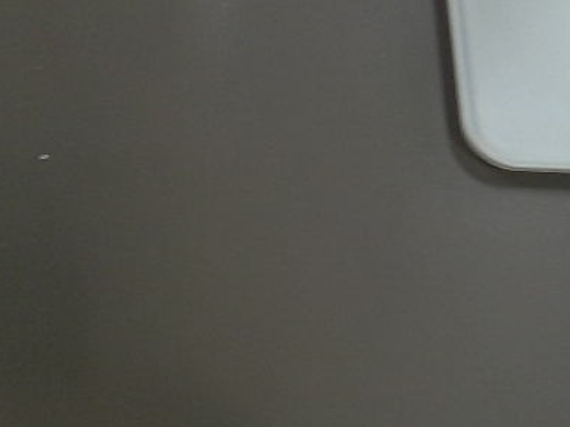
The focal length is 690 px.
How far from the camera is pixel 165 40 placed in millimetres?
455

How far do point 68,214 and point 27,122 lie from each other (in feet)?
0.208

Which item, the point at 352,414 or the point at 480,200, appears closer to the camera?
the point at 352,414

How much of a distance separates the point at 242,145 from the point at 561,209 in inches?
8.32

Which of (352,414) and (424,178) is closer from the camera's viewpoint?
(352,414)

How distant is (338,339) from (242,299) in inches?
2.38

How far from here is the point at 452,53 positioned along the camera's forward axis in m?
0.474

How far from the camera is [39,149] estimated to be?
42.0 centimetres

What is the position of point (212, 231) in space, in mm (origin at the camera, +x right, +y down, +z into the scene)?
(-43, 11, 412)

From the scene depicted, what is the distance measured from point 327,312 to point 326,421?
63 mm

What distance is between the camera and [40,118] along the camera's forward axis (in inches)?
16.83

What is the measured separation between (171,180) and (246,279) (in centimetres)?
7.6

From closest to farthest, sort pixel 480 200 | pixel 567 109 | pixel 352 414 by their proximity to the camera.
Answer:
pixel 352 414 < pixel 480 200 < pixel 567 109

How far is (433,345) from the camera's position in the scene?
39.9 centimetres

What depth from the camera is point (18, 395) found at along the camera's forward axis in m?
0.369

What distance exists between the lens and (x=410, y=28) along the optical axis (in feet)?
1.567

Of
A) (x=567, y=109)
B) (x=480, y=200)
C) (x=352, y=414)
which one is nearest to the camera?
(x=352, y=414)

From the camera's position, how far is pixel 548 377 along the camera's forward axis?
398 mm

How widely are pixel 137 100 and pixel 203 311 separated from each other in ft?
0.458

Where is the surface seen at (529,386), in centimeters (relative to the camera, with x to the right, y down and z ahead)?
(14.7, 10.4, 39.6)

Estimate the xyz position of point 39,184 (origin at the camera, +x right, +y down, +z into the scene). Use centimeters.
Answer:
(-14.2, -1.6, 41.2)

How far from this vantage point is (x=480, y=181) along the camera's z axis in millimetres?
441

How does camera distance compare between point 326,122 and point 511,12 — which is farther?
point 511,12
